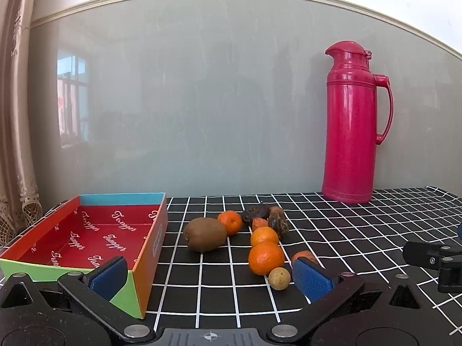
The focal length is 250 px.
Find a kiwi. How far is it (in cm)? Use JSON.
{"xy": [205, 234], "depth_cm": 32.8}
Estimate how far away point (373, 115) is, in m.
0.46
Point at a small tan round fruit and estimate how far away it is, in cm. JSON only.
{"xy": [279, 278], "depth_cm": 24.8}
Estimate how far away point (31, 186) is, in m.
0.54
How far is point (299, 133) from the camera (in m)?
0.58
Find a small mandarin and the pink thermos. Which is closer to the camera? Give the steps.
Small mandarin: pixel (230, 223), depth ~ 37.9 cm
Pink thermos: pixel (351, 124), depth ~ 47.7 cm
Depths: 37.9 < 47.7
Answer: small mandarin
